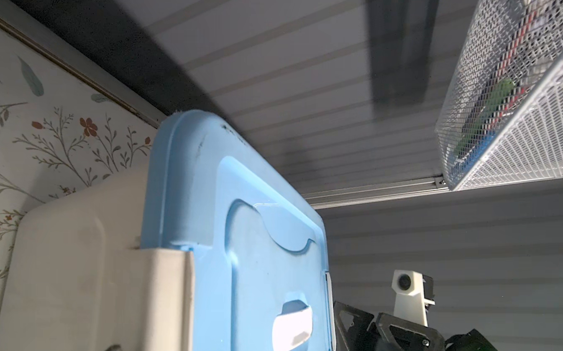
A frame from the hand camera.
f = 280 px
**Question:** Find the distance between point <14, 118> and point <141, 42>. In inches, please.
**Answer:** Close to 5.6 inches.

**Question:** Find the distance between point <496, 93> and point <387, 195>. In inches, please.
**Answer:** Close to 22.9 inches.

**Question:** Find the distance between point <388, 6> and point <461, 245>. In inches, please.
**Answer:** Close to 24.7 inches.

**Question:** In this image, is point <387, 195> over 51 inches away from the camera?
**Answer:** no

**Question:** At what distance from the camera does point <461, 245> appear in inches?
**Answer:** Its depth is about 28.5 inches.

